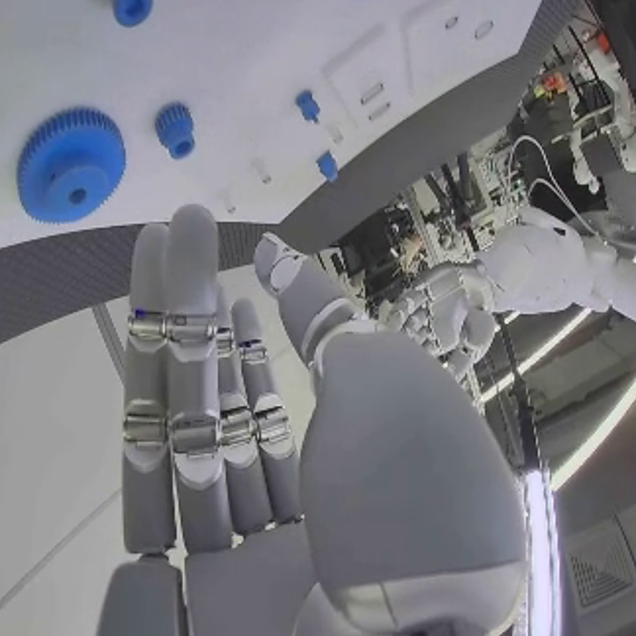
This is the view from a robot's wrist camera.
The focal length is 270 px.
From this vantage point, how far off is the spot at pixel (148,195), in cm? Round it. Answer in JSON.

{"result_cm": 18}

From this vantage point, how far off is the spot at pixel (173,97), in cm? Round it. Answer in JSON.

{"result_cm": 12}

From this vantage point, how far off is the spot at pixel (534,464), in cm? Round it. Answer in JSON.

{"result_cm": 52}

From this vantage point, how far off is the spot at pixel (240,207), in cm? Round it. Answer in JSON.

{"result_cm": 30}

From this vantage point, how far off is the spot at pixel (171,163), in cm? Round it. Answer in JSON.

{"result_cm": 17}

